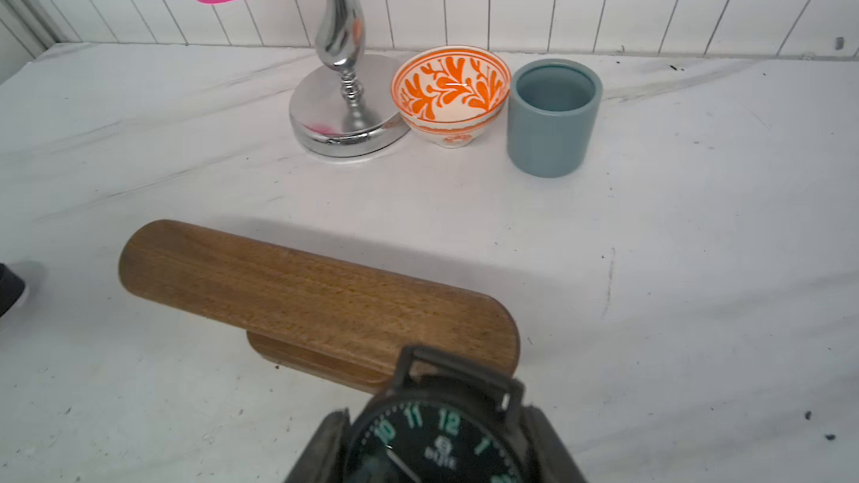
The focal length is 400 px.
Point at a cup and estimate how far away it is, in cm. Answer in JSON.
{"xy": [557, 90], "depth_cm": 36.5}
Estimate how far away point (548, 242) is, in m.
0.333
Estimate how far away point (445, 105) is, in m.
0.425
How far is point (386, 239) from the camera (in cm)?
34.9
